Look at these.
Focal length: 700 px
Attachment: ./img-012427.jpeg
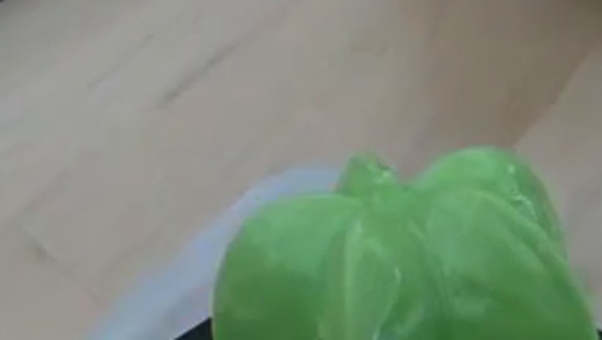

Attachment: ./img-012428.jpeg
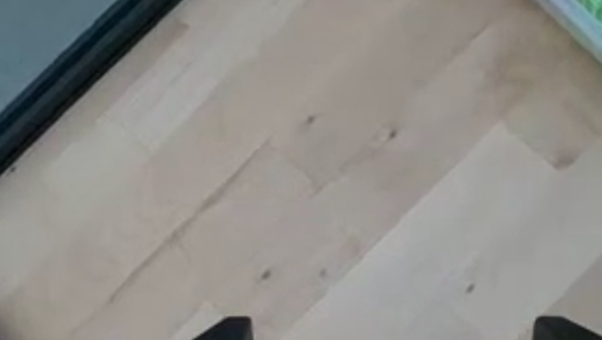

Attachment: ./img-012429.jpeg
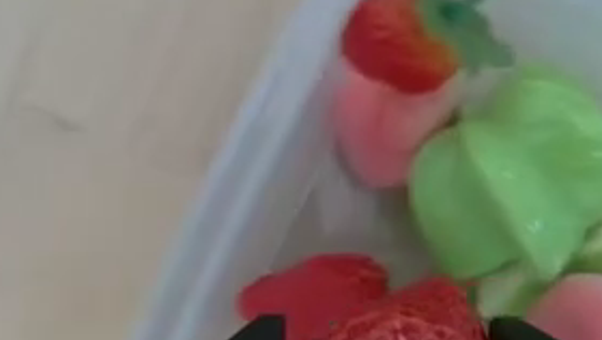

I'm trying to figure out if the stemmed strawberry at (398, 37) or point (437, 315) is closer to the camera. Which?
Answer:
Going with point (437, 315).
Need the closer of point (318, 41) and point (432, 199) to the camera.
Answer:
point (432, 199)
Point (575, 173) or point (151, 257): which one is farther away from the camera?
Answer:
Point (151, 257), it's more distant.
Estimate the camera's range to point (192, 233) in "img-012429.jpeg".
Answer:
Maybe 17.0 cm.
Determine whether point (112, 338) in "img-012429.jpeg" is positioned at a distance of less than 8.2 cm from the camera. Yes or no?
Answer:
No.
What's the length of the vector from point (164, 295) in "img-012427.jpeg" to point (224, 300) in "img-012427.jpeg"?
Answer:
Straight line: 10.7 cm.
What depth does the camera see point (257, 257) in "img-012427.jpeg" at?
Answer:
Estimated at 8.9 cm.
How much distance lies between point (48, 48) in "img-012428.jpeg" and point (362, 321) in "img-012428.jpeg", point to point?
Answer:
128.3 cm
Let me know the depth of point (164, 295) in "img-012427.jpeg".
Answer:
19.2 cm or so.
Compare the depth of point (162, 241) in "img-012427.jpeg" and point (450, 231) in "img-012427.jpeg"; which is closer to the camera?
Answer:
Looks like point (450, 231) in "img-012427.jpeg".
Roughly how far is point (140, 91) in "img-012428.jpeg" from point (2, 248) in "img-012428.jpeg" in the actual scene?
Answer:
I'd say 13.2 cm.
